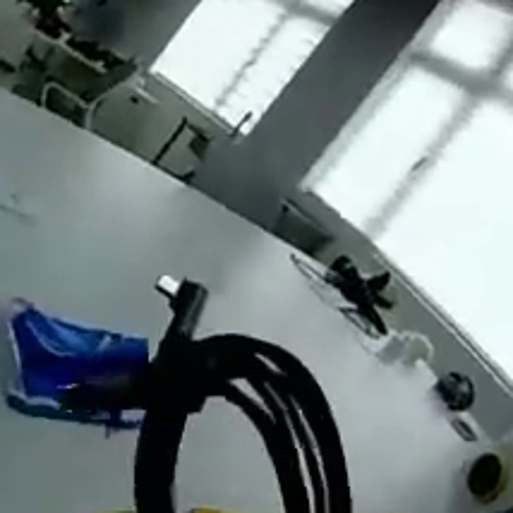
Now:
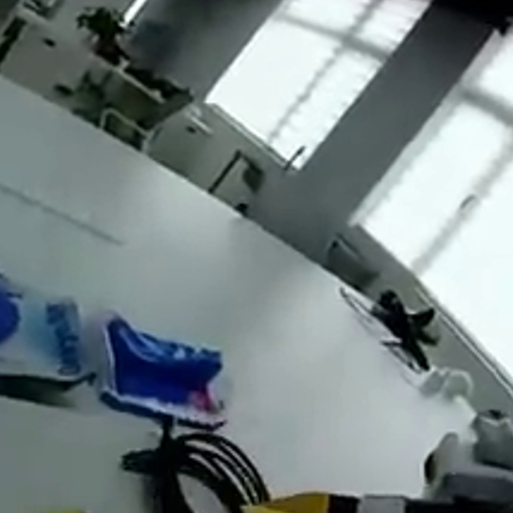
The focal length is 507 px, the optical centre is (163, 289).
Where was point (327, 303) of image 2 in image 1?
[276, 272]
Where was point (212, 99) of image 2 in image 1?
[156, 68]
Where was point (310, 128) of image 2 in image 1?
[257, 94]
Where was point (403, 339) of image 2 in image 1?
[359, 304]
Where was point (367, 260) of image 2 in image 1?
[320, 223]
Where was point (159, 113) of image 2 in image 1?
[102, 85]
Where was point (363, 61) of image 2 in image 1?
[309, 26]
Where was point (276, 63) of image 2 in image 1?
[221, 31]
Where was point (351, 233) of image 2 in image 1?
[301, 198]
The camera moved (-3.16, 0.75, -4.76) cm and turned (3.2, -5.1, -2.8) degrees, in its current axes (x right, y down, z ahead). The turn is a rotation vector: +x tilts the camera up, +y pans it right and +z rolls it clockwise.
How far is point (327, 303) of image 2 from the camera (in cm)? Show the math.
In image 1: (276, 272)
Lens distortion: too large to triangulate
Estimated depth ≈ 121.8 cm
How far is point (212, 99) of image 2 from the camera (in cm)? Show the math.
In image 1: (156, 68)
Lens distortion: too large to triangulate
Estimated depth ≈ 475.3 cm
